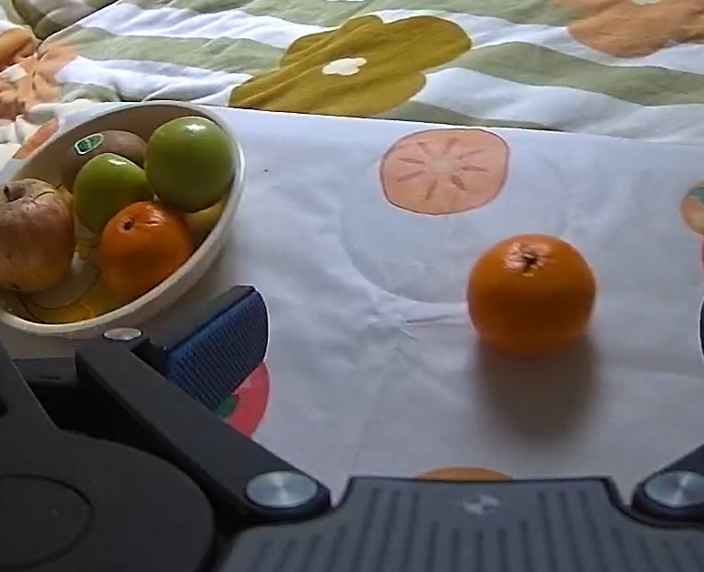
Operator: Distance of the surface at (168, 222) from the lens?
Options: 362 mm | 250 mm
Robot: 362 mm
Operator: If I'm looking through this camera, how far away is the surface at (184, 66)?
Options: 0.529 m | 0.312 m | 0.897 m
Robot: 0.897 m
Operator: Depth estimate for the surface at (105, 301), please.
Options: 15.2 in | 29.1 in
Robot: 15.2 in
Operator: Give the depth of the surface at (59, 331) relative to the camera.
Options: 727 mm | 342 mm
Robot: 342 mm
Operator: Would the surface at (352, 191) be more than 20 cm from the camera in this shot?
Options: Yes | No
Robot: Yes
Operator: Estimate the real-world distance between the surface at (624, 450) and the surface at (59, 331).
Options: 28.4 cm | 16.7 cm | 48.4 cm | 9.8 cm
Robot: 28.4 cm
